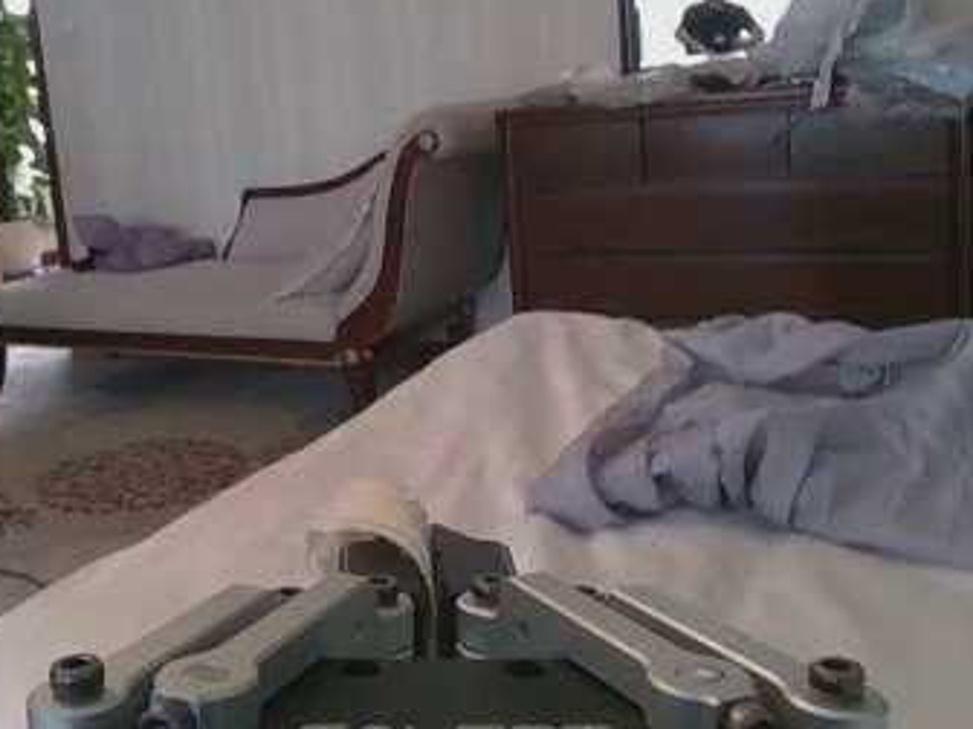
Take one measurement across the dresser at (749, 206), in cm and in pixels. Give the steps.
Physical span ≈ 113.0 cm
Edge pixels: (508, 206), (971, 206)
Apparent span = 971 − 508 = 463 px
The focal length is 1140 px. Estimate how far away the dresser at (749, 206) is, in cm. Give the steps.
Depth = focal length × physical span ÷ apparent span = 1140 × 113.0 ÷ 463 = 278.2 cm
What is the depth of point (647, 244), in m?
2.973
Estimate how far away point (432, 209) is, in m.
3.140
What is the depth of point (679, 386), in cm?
103.9
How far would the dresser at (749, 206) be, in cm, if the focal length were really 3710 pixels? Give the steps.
Depth = focal length × physical span ÷ apparent span = 3710 × 113.0 ÷ 463 = 905.5 cm
